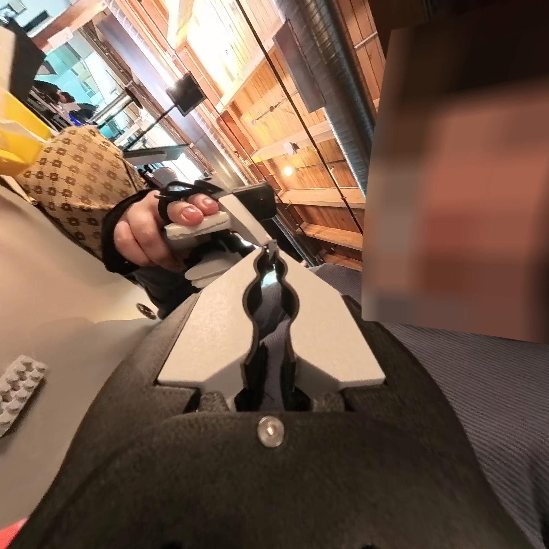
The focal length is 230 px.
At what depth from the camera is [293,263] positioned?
0.382ft

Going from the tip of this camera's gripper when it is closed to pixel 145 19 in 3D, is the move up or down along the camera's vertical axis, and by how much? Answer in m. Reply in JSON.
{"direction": "up", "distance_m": 4.426}

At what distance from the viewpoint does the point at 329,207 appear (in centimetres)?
472.0

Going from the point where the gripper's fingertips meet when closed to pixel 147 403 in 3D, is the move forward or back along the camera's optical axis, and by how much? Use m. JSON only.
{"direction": "back", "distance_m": 0.094}

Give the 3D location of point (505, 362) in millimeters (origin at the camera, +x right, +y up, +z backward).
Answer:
(197, -75, -196)

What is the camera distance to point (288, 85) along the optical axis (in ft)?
10.46

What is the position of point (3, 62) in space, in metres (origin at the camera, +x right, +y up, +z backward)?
(-0.312, 0.244, -0.265)

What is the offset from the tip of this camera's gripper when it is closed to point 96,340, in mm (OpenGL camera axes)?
(-165, -76, -61)

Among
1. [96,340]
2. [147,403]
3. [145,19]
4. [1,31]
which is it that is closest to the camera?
[147,403]

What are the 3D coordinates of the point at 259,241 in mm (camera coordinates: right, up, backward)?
(-10, 21, -146)

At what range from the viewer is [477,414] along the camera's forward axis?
173 mm

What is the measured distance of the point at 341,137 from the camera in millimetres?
2406

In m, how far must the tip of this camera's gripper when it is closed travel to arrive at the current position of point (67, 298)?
0.23

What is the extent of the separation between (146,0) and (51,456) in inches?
249.71

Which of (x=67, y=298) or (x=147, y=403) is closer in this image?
(x=147, y=403)

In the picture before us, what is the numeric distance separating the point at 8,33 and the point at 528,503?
24.96 inches

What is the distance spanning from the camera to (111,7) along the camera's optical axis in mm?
3857

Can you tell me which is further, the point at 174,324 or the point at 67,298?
the point at 67,298

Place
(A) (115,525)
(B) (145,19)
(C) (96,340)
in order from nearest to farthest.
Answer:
(A) (115,525) → (C) (96,340) → (B) (145,19)

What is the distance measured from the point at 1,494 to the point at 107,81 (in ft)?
23.45

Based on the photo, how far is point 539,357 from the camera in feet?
0.63

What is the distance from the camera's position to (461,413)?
0.18 metres

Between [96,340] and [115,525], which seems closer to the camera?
[115,525]

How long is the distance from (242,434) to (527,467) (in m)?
0.22

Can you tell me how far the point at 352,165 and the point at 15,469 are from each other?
117.13 inches

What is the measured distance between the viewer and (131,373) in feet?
0.21

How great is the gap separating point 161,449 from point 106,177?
1.726ft
